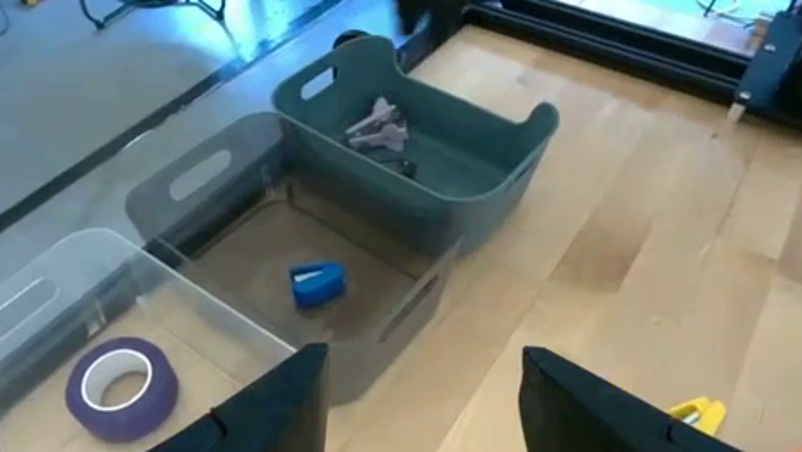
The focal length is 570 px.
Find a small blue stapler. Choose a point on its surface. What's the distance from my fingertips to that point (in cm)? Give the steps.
Where the fingertips would meet: pixel (422, 369), depth ≈ 11.0 cm
Small blue stapler: pixel (316, 283), depth ≈ 40.2 cm
Forward = object depth − fingertip depth = 40.2 − 11.0 = 29.2 cm
Right of the fingertips ≈ -4.8 cm
Down from the fingertips ≈ -1.0 cm
Straight-line distance = √(forward² + right² + down²) = √(29.2² + (-4.8)² + (-1.0)²) = 29.6 cm
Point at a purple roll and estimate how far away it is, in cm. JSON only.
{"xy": [122, 384], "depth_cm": 36.9}
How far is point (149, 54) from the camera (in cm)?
225.1
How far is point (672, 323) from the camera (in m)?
0.402
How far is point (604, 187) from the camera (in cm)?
49.3
